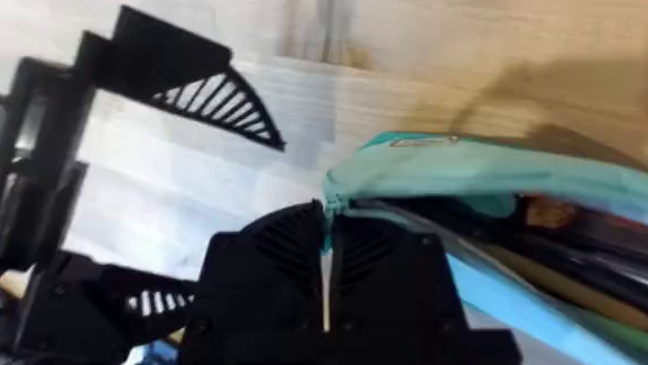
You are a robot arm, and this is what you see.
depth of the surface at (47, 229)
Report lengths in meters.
Approximately 0.203 m

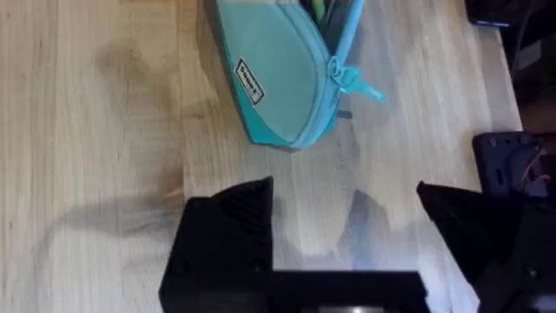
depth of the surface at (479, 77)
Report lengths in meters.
Approximately 0.344 m

